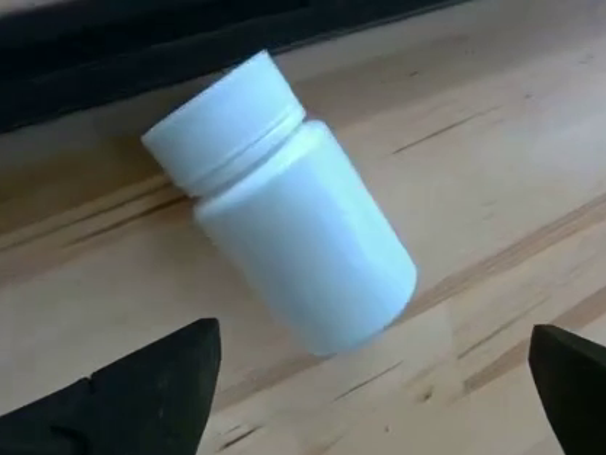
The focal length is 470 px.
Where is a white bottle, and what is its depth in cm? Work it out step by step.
Location: (289, 217)
Opposite edges: (204, 92), (376, 333)
Span in pixels = √((376 − 204)² + (333 − 92)²) = 296 px
True span ≈ 6.9 cm
Distance from the camera = focal length × true span / span in pixels = 470 × 6.9 / 296 = 11.0 cm
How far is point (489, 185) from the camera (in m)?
0.172
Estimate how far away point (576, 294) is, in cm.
20.3
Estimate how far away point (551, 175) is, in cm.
18.3
